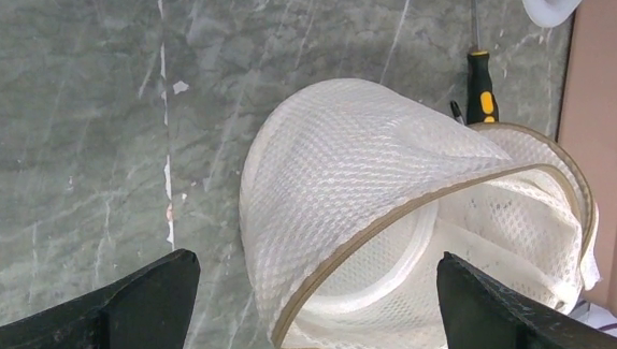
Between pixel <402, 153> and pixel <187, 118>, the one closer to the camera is pixel <402, 153>.
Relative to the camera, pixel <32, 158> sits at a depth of 222 mm.
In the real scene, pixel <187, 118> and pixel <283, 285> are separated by 126 mm, point to point.
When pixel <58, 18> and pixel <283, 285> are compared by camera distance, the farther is pixel <58, 18>.
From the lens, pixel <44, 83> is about 221 mm away.
